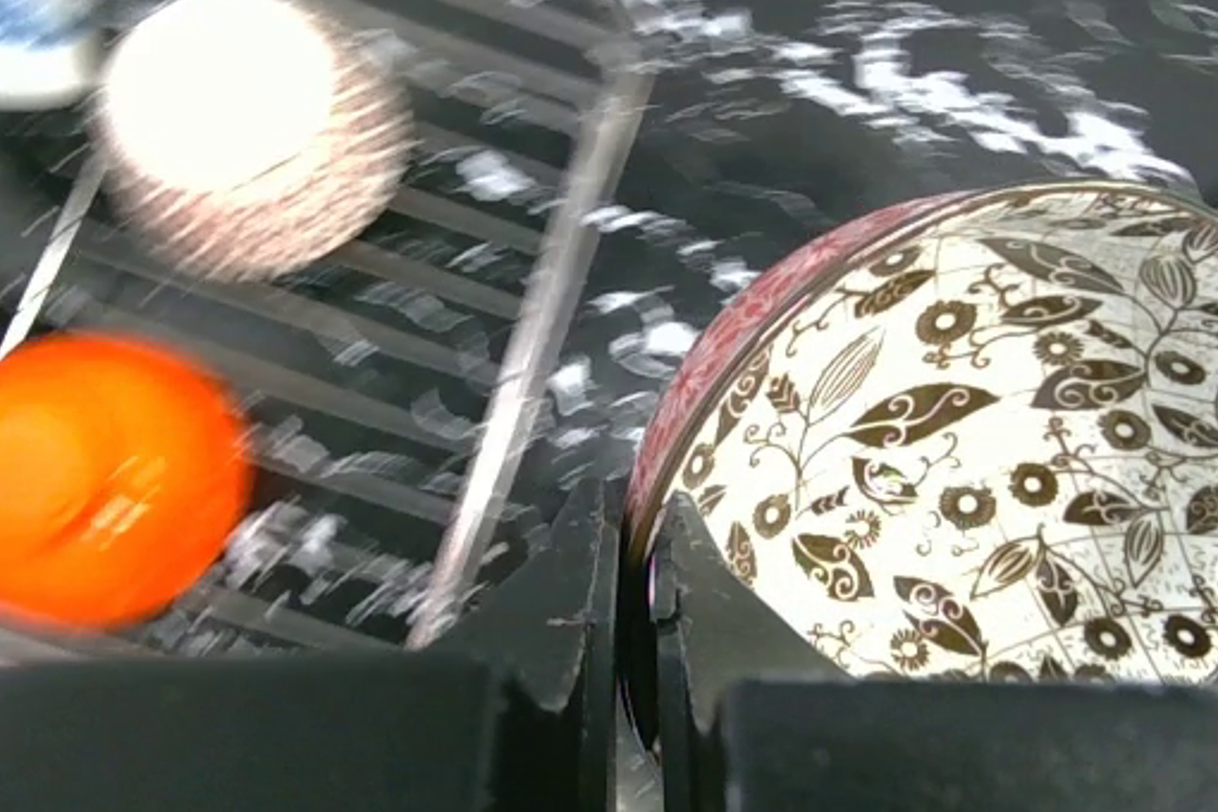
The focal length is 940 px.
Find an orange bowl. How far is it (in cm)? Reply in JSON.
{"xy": [77, 474], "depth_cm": 30.7}
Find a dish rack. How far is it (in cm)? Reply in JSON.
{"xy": [392, 366], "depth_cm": 40.8}
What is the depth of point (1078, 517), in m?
0.177
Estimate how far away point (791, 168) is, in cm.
44.2
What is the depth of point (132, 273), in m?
0.404
